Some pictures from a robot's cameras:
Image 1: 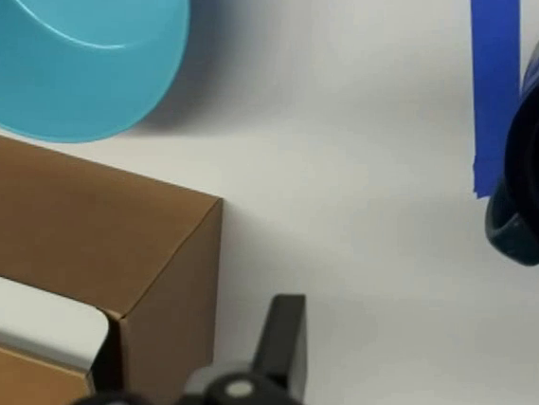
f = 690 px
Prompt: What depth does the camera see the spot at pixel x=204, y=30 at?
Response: I'd estimate 0.393 m.

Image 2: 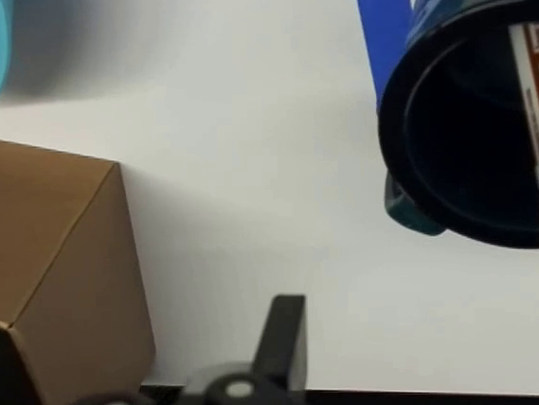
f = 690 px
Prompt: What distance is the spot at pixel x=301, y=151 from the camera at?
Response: Looks like 0.379 m.

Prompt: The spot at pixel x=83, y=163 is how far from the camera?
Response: That's 0.418 m.

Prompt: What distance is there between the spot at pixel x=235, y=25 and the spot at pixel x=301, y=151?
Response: Roughly 0.077 m.

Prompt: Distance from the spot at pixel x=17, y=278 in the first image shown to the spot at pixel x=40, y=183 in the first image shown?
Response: It comes to 0.091 m.

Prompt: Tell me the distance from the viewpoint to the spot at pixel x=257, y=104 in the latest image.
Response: The spot at pixel x=257, y=104 in the latest image sits about 0.366 m away.

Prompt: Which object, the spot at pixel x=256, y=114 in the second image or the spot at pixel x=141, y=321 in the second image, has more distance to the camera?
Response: That's the spot at pixel x=141, y=321 in the second image.

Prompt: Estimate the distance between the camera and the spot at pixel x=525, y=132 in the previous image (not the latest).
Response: 0.264 m, roughly.

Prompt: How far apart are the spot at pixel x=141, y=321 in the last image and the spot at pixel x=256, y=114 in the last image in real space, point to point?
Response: Estimated: 0.206 m.

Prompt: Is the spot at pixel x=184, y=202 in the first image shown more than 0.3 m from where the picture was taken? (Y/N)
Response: Y

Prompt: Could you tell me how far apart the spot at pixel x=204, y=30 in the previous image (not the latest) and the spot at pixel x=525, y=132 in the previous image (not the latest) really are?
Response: That's roughly 0.198 m.

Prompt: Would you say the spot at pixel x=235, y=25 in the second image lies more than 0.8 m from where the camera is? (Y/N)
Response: N

